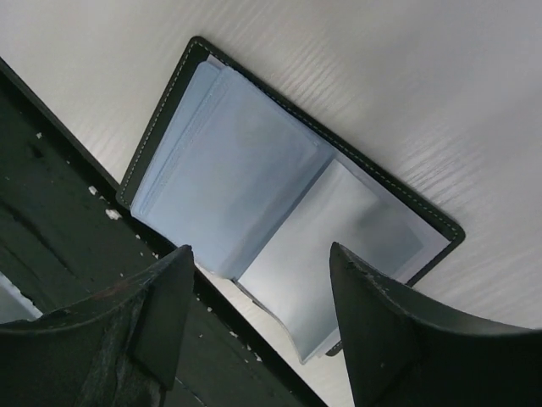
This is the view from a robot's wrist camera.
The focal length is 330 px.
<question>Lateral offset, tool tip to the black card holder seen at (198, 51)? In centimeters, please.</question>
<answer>3.1 cm left</answer>
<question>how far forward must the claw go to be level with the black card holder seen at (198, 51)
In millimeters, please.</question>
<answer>About 79 mm</answer>
